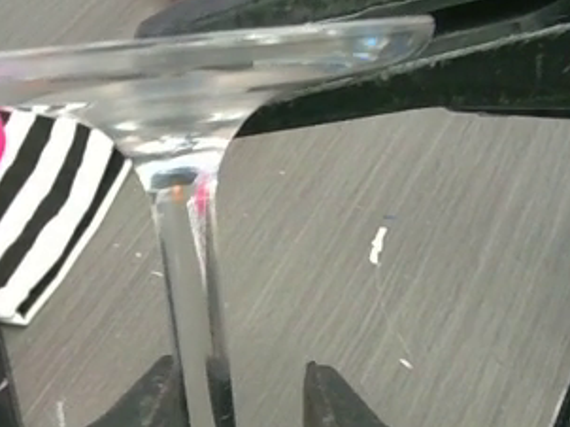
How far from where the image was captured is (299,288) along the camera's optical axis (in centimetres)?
49.8

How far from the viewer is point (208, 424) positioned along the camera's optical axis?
0.365 ft

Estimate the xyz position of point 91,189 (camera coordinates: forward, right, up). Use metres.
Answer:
(0.521, -0.137, 0.016)

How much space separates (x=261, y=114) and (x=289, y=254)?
400 millimetres

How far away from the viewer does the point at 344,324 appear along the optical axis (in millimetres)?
483

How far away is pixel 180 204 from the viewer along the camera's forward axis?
102 millimetres

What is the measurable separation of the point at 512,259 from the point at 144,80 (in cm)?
46.8

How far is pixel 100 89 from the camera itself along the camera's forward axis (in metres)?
0.088

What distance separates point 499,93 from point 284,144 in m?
0.460

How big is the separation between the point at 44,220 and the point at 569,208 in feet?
1.235

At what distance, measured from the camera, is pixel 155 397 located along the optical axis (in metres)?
0.114

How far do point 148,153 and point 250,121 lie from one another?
0.023m

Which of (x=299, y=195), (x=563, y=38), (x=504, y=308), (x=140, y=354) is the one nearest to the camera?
(x=563, y=38)

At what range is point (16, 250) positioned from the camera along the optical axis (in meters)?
0.488

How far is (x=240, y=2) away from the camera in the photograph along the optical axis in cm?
11.3

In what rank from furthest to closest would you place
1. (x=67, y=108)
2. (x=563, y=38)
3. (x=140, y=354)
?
(x=140, y=354) → (x=563, y=38) → (x=67, y=108)

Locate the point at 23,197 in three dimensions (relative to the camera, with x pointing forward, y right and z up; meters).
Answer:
(0.520, -0.185, 0.011)

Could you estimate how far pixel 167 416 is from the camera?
10.8 cm

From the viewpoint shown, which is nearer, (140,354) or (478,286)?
(140,354)

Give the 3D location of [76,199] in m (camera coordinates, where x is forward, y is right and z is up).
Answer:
(0.518, -0.147, 0.009)

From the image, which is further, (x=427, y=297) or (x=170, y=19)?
(x=427, y=297)

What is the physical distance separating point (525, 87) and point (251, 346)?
373mm
